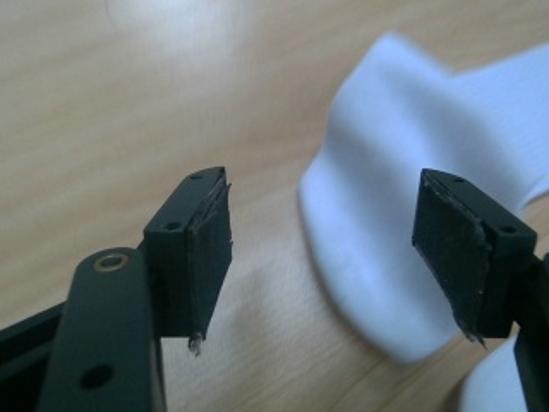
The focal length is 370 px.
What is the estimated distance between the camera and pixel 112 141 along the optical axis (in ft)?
0.604

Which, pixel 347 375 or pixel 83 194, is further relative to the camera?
pixel 83 194

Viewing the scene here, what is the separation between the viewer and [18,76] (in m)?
0.205

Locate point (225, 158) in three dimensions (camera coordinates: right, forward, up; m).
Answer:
(-0.023, 0.177, 0.022)

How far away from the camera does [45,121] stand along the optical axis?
0.626 feet

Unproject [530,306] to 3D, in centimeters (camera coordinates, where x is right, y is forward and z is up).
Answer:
(5.1, 7.0, -2.0)

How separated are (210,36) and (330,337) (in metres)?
0.174

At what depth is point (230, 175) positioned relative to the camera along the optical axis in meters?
0.173

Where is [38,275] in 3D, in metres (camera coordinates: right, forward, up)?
(-0.096, 0.156, -0.028)

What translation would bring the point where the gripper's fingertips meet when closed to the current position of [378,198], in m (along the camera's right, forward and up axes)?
(0.027, 0.046, 0.010)

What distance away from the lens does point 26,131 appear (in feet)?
0.618

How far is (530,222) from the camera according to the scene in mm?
155

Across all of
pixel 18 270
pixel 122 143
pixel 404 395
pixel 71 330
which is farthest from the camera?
pixel 122 143

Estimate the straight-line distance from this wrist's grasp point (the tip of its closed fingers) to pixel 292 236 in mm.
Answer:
49

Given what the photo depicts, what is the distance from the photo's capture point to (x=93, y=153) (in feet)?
0.595

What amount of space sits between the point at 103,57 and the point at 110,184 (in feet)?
0.271

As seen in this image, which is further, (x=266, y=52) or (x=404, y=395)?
(x=266, y=52)

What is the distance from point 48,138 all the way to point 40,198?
1.31 inches

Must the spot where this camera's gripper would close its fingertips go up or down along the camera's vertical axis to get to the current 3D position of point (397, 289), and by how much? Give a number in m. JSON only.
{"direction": "down", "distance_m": 0.026}

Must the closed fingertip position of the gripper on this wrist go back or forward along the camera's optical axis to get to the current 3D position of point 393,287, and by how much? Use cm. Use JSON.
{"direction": "forward", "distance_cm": 2.9}

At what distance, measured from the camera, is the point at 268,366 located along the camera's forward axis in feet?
0.450

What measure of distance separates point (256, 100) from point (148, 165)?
0.063m

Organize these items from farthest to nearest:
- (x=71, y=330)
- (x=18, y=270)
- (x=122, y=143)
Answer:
(x=122, y=143) > (x=18, y=270) > (x=71, y=330)

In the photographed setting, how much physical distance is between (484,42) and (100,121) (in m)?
0.214

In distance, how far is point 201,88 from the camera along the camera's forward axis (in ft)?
0.647

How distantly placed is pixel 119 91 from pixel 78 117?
0.024m

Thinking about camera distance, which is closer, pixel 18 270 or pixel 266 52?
pixel 18 270
